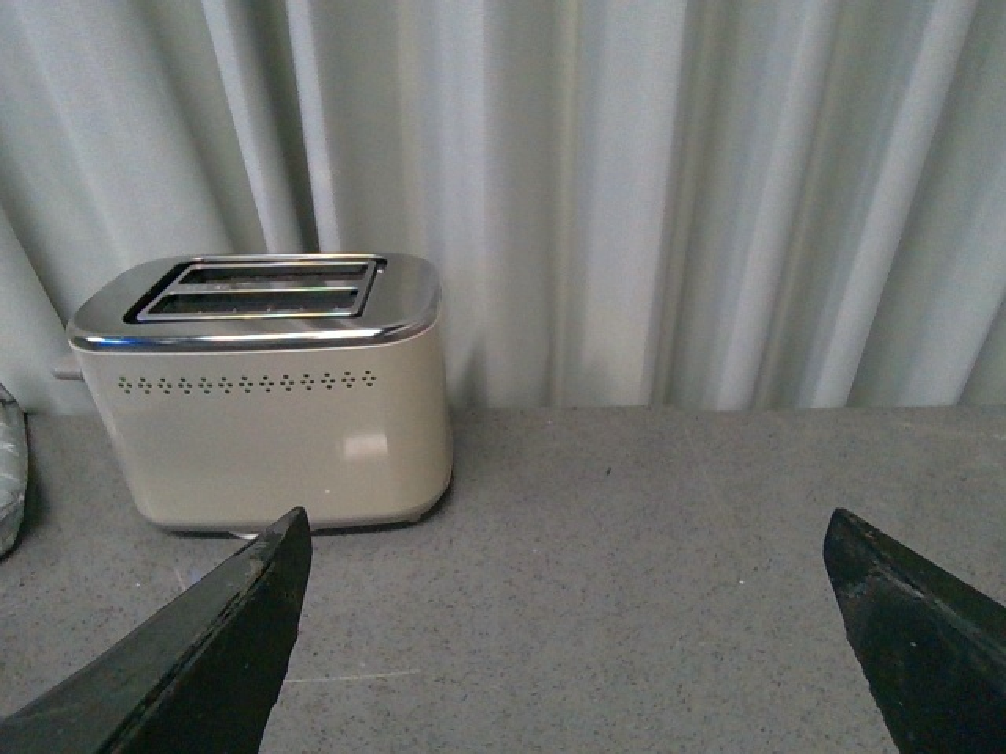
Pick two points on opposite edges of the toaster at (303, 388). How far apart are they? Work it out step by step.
Real size: about 23.6 cm
Opposite edges: (96, 403), (444, 379)
Apparent size = sqrt((444 - 96)^2 + (403 - 379)^2) = 349 px
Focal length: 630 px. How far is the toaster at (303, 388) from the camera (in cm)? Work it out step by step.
Distance = focal length * real size / apparent size = 630 * 23.6 / 349 = 42.6 cm
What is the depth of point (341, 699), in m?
0.37
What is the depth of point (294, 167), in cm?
56.5
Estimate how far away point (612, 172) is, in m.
0.55
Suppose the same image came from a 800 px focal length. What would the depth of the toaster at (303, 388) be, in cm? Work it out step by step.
Distance = focal length * real size / apparent size = 800 * 23.6 / 349 = 54.1 cm
